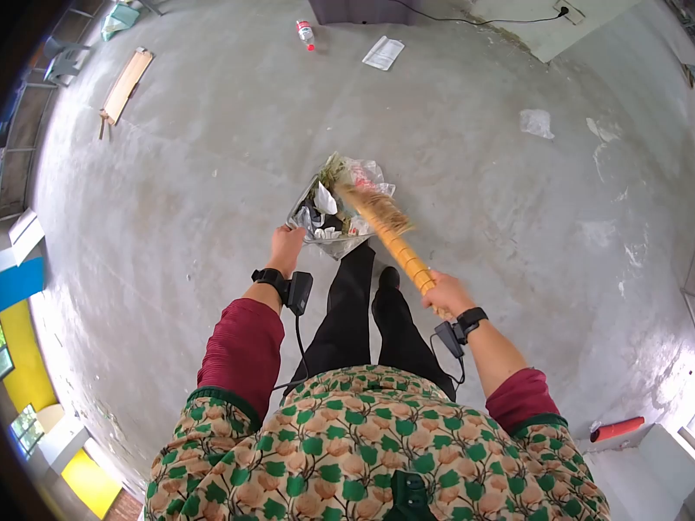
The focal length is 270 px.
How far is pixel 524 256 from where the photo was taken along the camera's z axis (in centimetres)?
107.3

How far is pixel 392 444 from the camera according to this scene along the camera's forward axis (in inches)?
7.05

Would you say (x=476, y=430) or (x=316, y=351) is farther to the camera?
(x=316, y=351)

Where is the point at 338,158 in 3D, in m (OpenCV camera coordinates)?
(-0.042, -0.401, 1.001)

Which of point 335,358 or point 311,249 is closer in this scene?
point 335,358

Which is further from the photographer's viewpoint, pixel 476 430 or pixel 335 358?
pixel 335 358

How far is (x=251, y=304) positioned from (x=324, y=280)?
2.385 ft

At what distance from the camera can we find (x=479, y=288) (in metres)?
1.134

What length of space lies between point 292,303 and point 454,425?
29.5cm

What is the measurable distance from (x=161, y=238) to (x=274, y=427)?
1.516 meters

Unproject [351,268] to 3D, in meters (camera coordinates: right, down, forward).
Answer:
(0.013, 0.027, 0.933)

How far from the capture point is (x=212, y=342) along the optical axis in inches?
11.58

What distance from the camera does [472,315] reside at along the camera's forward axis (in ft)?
1.266

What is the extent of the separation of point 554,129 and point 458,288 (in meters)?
1.182

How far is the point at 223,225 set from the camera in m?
1.203

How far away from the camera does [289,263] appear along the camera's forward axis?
473 mm

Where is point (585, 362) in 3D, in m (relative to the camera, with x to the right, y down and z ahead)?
(1.486, 0.662, 1.097)

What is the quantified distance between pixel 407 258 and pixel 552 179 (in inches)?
39.99

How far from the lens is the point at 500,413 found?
0.888 ft

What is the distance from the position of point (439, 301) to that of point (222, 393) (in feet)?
1.241

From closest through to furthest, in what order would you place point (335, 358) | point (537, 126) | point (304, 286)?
point (304, 286)
point (335, 358)
point (537, 126)

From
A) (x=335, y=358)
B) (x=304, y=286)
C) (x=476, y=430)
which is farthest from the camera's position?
(x=335, y=358)

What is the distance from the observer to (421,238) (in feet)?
3.655
